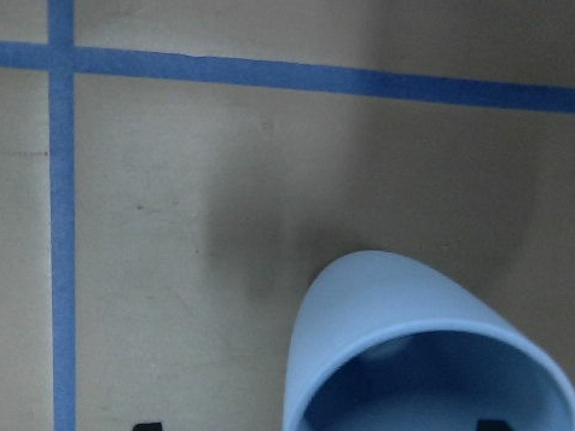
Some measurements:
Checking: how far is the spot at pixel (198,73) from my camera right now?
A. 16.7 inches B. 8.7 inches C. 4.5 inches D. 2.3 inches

B. 8.7 inches

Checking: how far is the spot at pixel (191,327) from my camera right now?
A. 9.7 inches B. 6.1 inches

A. 9.7 inches

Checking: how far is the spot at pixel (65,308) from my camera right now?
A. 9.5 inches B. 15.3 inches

A. 9.5 inches

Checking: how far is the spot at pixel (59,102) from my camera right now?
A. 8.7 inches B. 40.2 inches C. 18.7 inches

A. 8.7 inches

